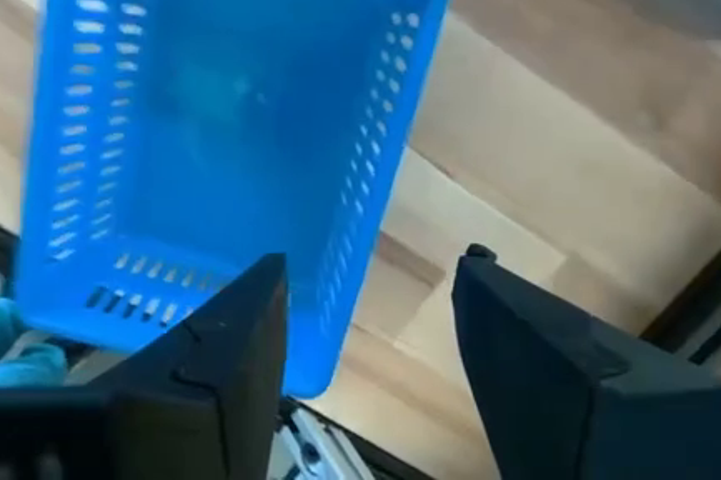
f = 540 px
Q: distance from camera to the blue basket located at (243, 10)?
A: 0.213 m.
Q: What lateral and vertical jog brings the TCP onto the line toward the blue basket located at (243, 10)?
A: 0.042 m to the left / 0.044 m up.
